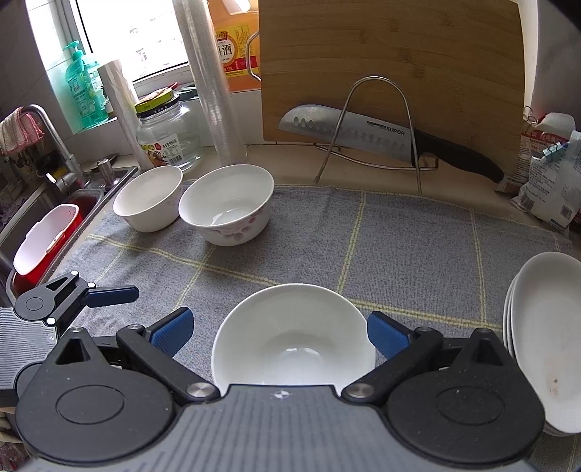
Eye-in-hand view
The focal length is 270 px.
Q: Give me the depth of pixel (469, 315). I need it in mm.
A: Pixel (469, 315) sits about 198 mm away.
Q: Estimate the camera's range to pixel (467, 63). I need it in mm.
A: Roughly 200 mm from the viewpoint.
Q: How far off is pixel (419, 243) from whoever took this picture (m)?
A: Roughly 0.262 m.
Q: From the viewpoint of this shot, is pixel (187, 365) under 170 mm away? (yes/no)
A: No.
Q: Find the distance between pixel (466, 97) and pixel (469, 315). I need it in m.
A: Around 0.242 m, point to point.
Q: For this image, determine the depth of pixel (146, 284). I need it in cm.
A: About 28.4 cm.
